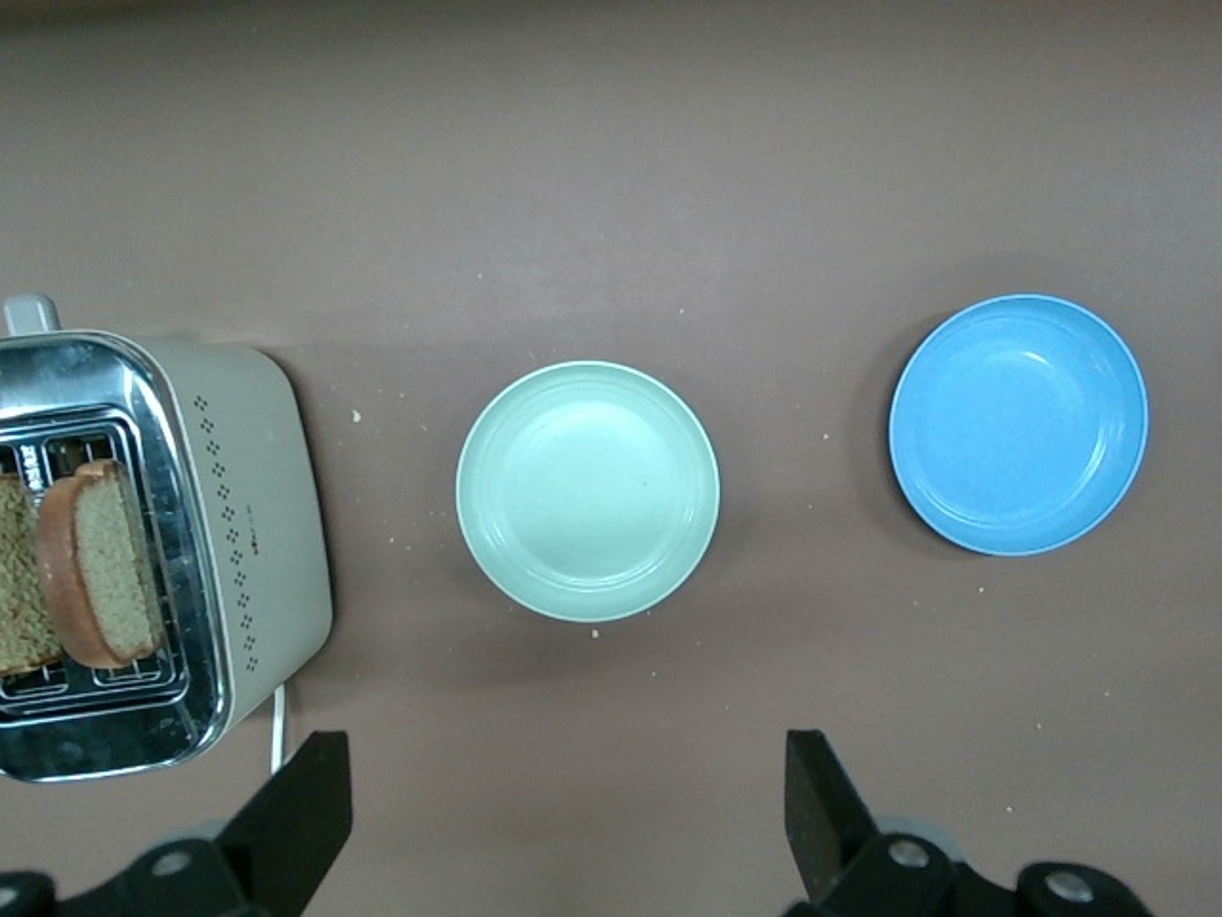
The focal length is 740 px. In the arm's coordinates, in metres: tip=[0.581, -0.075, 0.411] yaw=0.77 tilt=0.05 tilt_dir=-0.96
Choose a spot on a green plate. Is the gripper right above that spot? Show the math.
Green plate: at (587, 467)
Spot straight below the gripper: (608, 474)
Offset right in the picture ≈ -0.016 m
Offset up in the picture ≈ 0.006 m
Picture right, in the arm's axes = (cos(yaw), sin(yaw)) = (cos(0.77), sin(0.77)) = (0.718, 0.696)
Picture up, in the arm's axes = (-sin(yaw), cos(yaw)) = (-0.696, 0.718)
Move = offset right × picture right + offset up × picture up = -0.016 × (0.718, 0.696) + 0.006 × (-0.696, 0.718) = (-0.016, -0.007) m
Goal = tip + move = (0.581, -0.075) + (-0.016, -0.007) = (0.565, -0.082) m
Length of the move = √((-0.016)² + (-0.007)²) = 0.017 m
Lined up (within 0.02 m)? 0.017 < 0.02, so yes
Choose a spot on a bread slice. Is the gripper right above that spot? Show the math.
Bread slice: at (96, 564)
Spot straight below the gripper: (608, 474)
Offset right in the picture ≈ -0.254 m
Offset up in the picture ≈ -0.011 m
Picture right, in the arm's axes = (cos(yaw), sin(yaw)) = (cos(0.77), sin(0.77)) = (0.718, 0.696)
Picture up, in the arm's axes = (-sin(yaw), cos(yaw)) = (-0.696, 0.718)
Move = offset right × picture right + offset up × picture up = -0.254 × (0.718, 0.696) + (-0.011) × (-0.696, 0.718) = (-0.175, -0.185) m
Goal = tip + move = (0.581, -0.075) + (-0.175, -0.185) = (0.406, -0.260) m
Length of the move = √((-0.175)² + (-0.185)²) = 0.255 m
Lined up (within 0.02 m)? 0.255 ≥ 0.02, so no
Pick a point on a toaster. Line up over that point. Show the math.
Toaster: at (201, 421)
Spot straight below the gripper: (608, 474)
Offset right in the picture ≈ -0.231 m
Offset up in the picture ≈ 0.057 m
Picture right, in the arm's axes = (cos(yaw), sin(yaw)) = (cos(0.77), sin(0.77)) = (0.718, 0.696)
Picture up, in the arm's axes = (-sin(yaw), cos(yaw)) = (-0.696, 0.718)
Move = offset right × picture right + offset up × picture up = -0.231 × (0.718, 0.696) + 0.057 × (-0.696, 0.718) = (-0.206, -0.120) m
Goal = tip + move = (0.581, -0.075) + (-0.206, -0.120) = (0.375, -0.195) m
Length of the move = √((-0.206)² + (-0.120)²) = 0.238 m
Lined up to begin with (within 0.02 m)? 0.238 ≥ 0.02, so no
